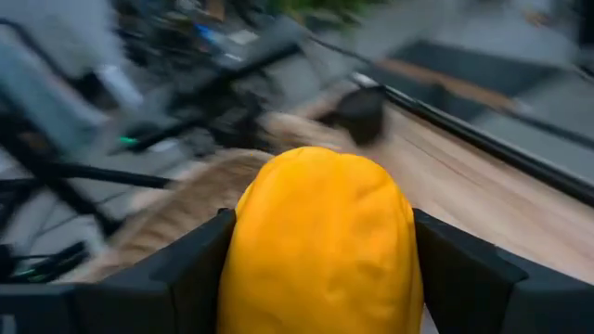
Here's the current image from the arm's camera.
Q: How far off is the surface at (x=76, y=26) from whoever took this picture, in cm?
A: 369.6 cm.
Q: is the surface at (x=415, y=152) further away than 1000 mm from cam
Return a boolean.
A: False
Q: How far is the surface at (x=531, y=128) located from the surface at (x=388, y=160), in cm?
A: 158.3 cm.
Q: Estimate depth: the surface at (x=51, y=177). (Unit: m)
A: 0.572 m.
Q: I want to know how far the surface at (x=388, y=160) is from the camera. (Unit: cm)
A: 59.0 cm.
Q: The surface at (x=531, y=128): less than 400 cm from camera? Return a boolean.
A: True
